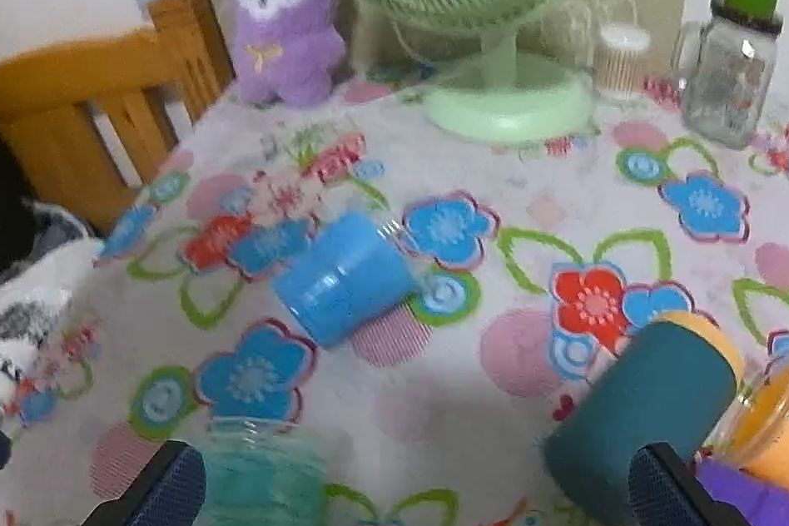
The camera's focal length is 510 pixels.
To drag a cursor across this photo from the blue cup at pixel (352, 274) to the orange cup at pixel (786, 428), which way would you move the mouse, left or right?

right

To slide the orange cup at pixel (786, 428) until it touches the blue cup at pixel (352, 274), which way, left or right, must the orange cup at pixel (786, 428) be pushed as seen in the image?

left

If the gripper traveled in a straight line from the camera to each object, which trip would be longer, the orange cup at pixel (786, 428) or the blue cup at pixel (352, 274)?

the blue cup

If a waterline drawn on the image rose steadily from its bottom edge, which of the blue cup at pixel (352, 274) or the orange cup at pixel (786, 428) would it reach first?

the orange cup

Would the blue cup at pixel (352, 274) lead if the blue cup at pixel (352, 274) and the orange cup at pixel (786, 428) got reeled in toward the camera together?

no

If the image were displayed upside down on a monitor, which of the blue cup at pixel (352, 274) or the orange cup at pixel (786, 428) would a viewer see further down the screen?

the blue cup

